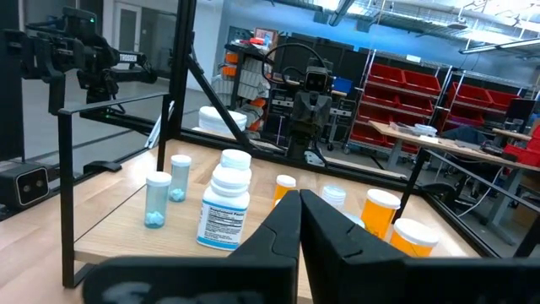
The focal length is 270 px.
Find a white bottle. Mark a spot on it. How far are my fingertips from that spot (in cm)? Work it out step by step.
Where the fingertips would meet: pixel (298, 200), depth ≈ 10.9 cm
White bottle: pixel (225, 197), depth ≈ 28.1 cm
Ahead = object depth − fingertip depth = 28.1 − 10.9 = 17.2 cm
Right of the fingertips ≈ -5.8 cm
Down from the fingertips ≈ 2.6 cm
Distance = √(ahead² + right² + down²) = √(17.2² + (-5.8)² + 2.6²) = 18.3 cm
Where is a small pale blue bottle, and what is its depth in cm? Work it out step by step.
Location: (180, 160)
Opposite edges: (179, 202), (181, 155)
Apparent span = √((181 − 179)² + (202 − 155)²) = 47 px
True span ≈ 6.6 cm
Distance from the camera = focal length × true span / apparent span = 270 × 6.6 / 47 = 37.9 cm
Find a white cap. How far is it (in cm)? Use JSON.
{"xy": [417, 233], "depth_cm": 29.2}
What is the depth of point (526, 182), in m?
2.967
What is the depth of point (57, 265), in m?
0.292
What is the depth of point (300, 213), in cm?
8.4
